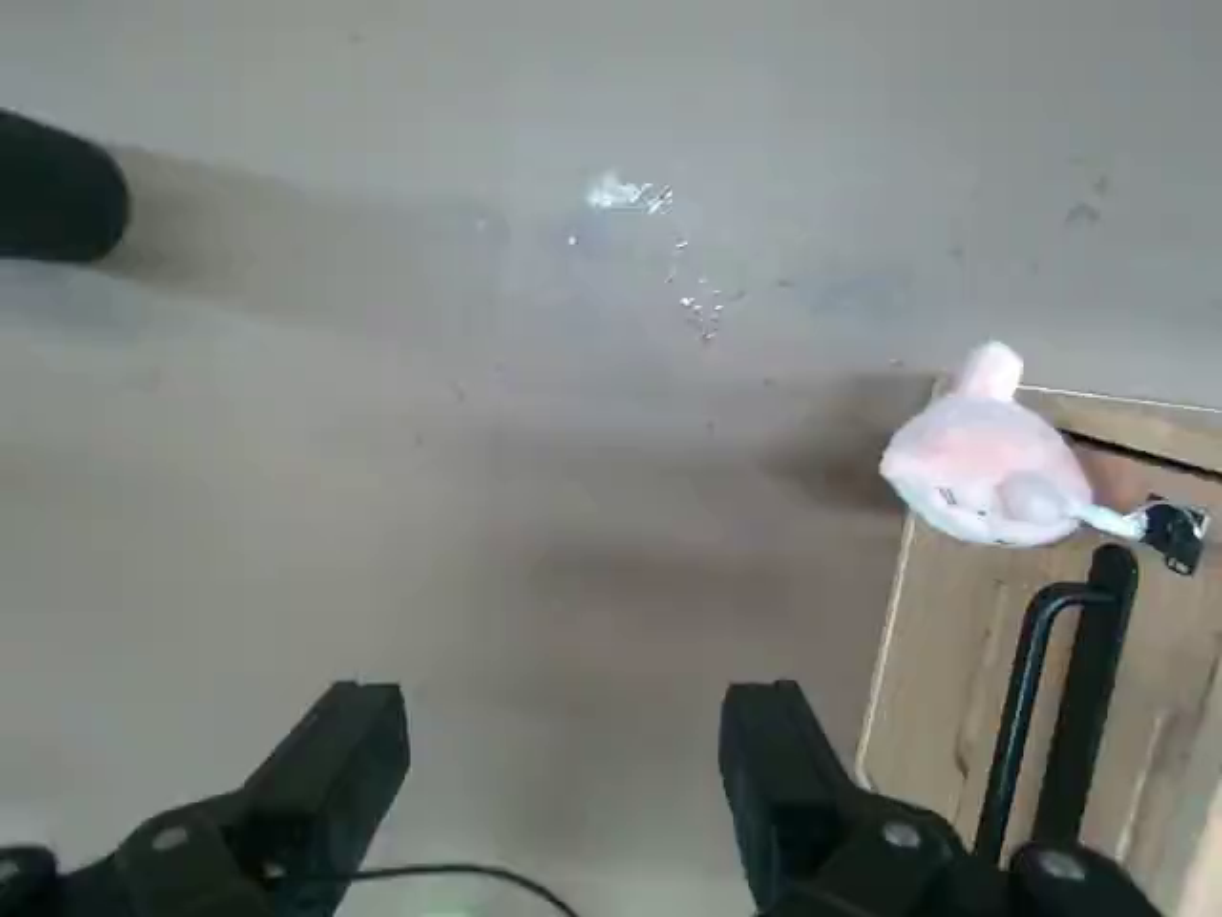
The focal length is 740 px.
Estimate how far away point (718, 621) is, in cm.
60.5
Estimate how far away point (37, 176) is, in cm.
45.4
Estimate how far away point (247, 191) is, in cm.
55.4
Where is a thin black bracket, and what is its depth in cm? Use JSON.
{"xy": [1096, 682], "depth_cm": 33.0}
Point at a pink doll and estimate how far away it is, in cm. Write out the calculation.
Position in the image: (988, 469)
Opposite edges: (945, 534), (1063, 439)
Apparent size = √((1063 − 945)² + (534 − 439)²) = 151 px
Real size ≈ 6.6 cm
Depth = focal length × real size / apparent size = 740 × 6.6 / 151 = 32.3 cm
